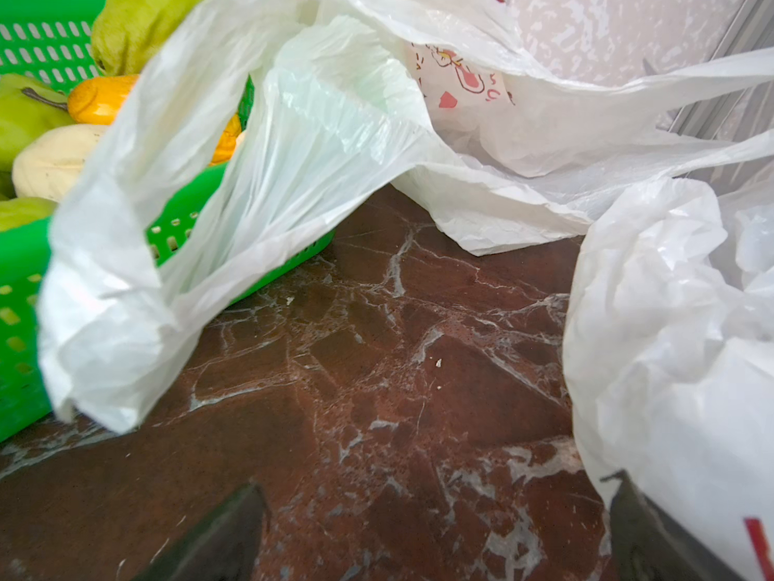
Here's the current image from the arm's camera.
The distance separating the green pear at pixel (145, 10) from the fingertips is 12 inches.
